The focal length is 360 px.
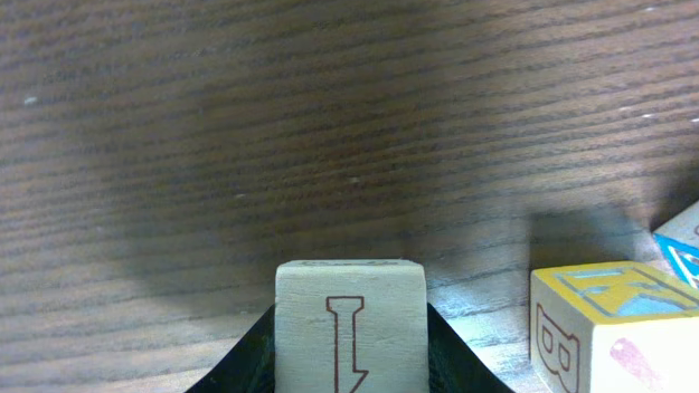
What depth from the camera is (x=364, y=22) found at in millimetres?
90

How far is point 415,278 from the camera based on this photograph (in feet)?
0.25

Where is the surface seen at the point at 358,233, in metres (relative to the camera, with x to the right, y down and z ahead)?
(0.002, 0.010, 0.100)

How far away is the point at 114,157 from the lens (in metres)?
0.10

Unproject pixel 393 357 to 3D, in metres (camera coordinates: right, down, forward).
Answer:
(0.009, 0.033, 0.074)

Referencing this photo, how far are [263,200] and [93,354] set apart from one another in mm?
71

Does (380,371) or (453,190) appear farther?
(453,190)

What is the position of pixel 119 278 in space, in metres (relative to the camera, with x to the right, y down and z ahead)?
(-0.066, 0.023, 0.102)

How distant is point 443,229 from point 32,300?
0.12 m

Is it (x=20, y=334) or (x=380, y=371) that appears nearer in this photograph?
(x=380, y=371)

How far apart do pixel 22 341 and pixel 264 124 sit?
0.318 ft

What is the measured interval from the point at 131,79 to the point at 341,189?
0.199 feet

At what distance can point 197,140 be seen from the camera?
95 millimetres

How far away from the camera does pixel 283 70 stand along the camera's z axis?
9.2 cm

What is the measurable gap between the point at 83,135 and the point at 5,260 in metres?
0.04

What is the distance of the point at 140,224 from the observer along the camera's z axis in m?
0.10

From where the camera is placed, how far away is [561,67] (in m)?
0.09

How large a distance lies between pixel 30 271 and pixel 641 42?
17.5 centimetres

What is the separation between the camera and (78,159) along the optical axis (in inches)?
3.76

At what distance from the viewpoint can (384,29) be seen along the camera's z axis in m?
0.09
